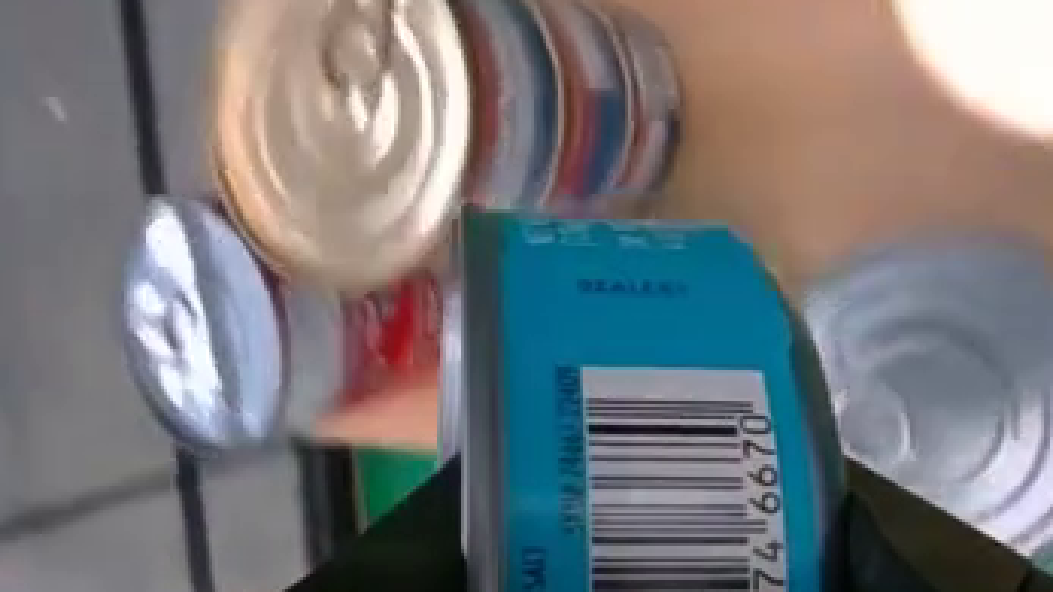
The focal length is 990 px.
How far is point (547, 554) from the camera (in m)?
0.080
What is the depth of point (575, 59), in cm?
25.5
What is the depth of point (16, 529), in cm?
229.2
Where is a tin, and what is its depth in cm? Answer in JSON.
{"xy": [966, 335], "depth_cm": 25.7}
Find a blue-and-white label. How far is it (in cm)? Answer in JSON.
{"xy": [663, 459], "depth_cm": 8.4}
